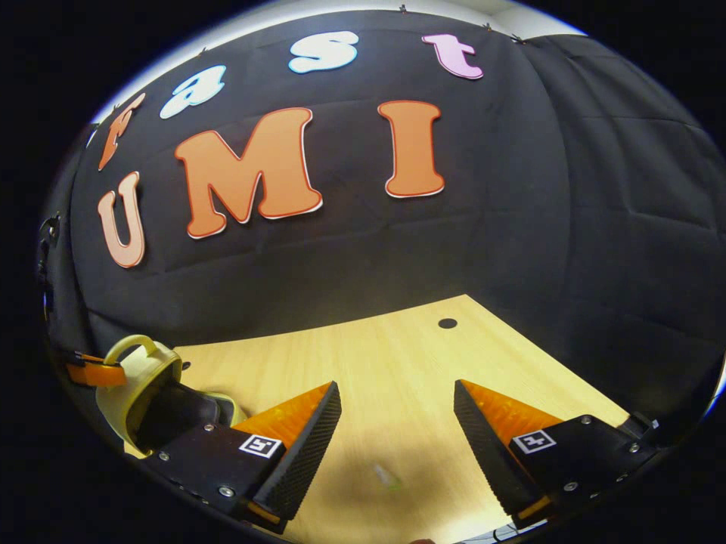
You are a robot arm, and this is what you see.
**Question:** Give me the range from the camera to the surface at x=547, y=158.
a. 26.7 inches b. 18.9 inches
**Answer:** b

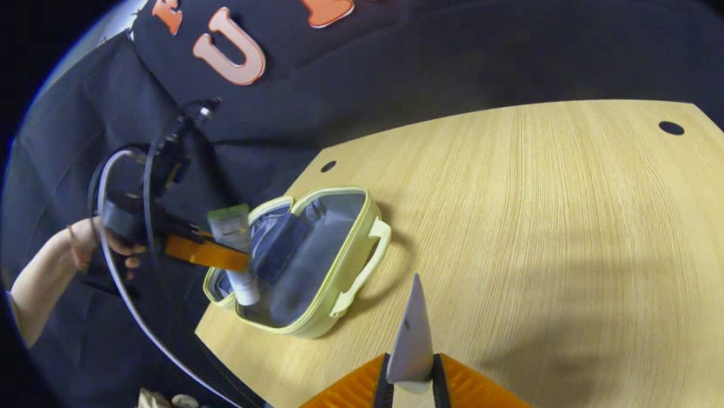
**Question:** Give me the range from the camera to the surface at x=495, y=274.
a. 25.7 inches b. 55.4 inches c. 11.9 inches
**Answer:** c

